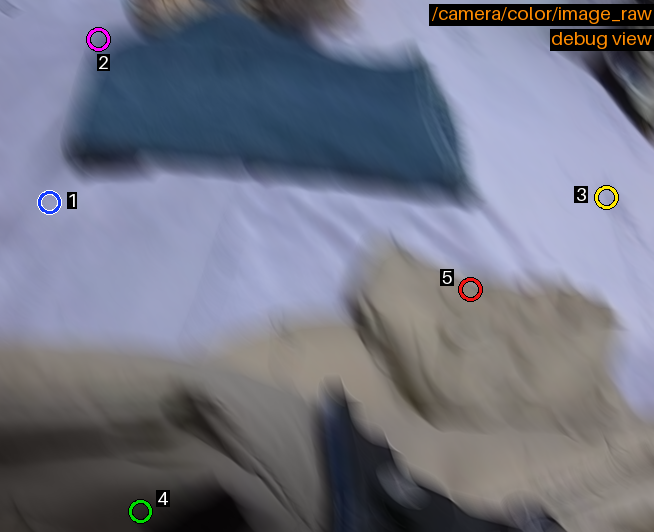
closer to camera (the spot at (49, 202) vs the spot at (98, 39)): spot at (49, 202)
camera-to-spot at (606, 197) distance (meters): 0.655
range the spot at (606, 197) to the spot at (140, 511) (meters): 0.825
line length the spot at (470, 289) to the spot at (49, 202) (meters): 0.383
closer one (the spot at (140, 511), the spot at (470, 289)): spot at (140, 511)
